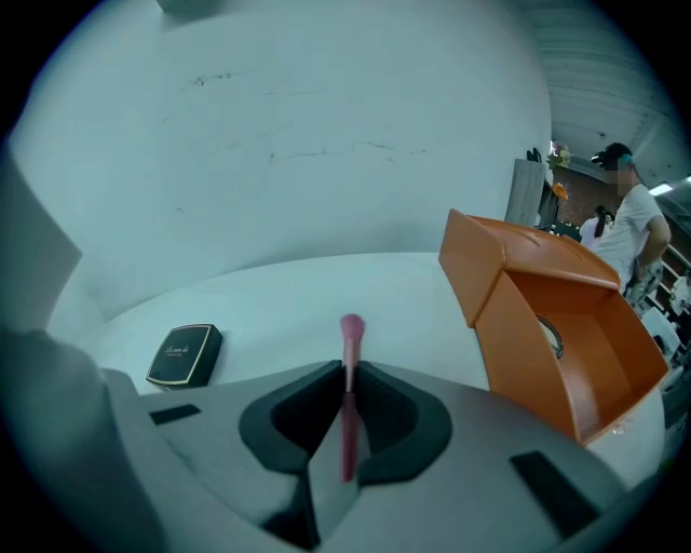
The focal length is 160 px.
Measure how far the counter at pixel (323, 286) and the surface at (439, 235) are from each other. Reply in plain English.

Straight-line distance, the counter at pixel (323, 286) to the surface at (439, 235): 38.1 cm.

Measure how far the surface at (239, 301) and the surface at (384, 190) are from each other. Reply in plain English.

Straight-line distance, the surface at (239, 301) to the surface at (384, 190): 30.9 cm.

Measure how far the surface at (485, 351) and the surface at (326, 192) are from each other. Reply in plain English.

Straight-line distance, the surface at (485, 351) to the surface at (326, 192): 29.5 cm.

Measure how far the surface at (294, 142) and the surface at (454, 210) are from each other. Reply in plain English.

Straight-line distance, the surface at (294, 142) to the surface at (454, 210): 24.7 cm.

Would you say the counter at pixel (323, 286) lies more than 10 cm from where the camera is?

yes

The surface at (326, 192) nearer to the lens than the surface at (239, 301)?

no

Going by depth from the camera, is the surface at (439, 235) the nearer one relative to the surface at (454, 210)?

no

